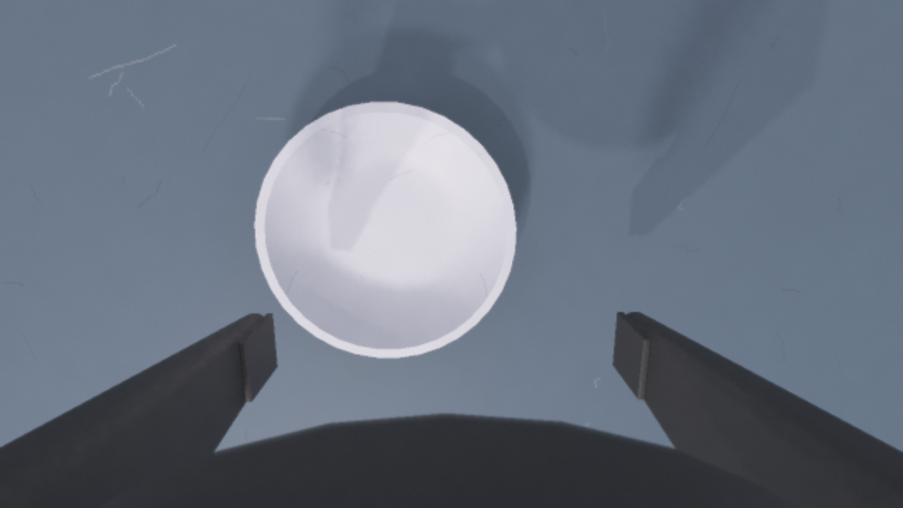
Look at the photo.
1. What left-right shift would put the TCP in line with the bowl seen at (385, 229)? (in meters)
Something like 0.021 meters left.
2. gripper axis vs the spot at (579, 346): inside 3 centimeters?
No
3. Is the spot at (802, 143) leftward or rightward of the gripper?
Right.
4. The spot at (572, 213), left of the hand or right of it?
That's right.
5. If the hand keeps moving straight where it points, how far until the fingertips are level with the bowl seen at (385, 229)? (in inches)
Something like 1.6 inches.
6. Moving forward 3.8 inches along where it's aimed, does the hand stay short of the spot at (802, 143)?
No
